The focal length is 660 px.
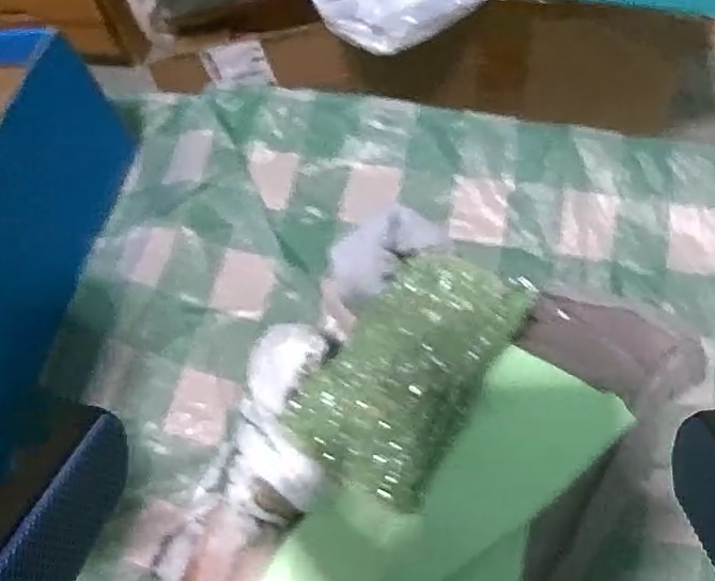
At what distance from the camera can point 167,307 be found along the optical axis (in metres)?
0.340

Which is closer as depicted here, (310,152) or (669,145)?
(669,145)

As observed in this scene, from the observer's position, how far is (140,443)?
0.313 meters

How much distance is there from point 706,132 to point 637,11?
0.359 meters

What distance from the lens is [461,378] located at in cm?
23.5

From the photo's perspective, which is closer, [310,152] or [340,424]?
[340,424]

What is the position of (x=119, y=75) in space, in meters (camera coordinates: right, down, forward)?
(-0.388, -0.337, 0.971)

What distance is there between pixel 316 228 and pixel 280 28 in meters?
0.526

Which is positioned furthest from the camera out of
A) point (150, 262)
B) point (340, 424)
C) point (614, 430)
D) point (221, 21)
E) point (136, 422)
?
point (221, 21)

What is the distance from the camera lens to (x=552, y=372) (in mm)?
242

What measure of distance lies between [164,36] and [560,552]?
0.826 metres

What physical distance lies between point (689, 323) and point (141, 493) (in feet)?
0.941

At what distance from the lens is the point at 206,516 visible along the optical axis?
0.913ft

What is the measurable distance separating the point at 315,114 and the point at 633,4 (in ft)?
0.966

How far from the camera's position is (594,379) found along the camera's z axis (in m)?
0.255

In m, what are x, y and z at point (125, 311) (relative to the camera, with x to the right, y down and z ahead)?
(-0.124, 0.013, 0.337)

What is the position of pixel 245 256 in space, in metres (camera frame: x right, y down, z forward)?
(-0.061, -0.018, 0.352)

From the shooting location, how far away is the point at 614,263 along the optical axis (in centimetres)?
32.3

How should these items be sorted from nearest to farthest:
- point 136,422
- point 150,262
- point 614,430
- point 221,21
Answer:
1. point 614,430
2. point 136,422
3. point 150,262
4. point 221,21

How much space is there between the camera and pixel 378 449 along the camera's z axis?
240 mm

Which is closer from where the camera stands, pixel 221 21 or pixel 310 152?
pixel 310 152

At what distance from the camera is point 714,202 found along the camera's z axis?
314 millimetres

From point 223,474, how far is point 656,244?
24.2 centimetres
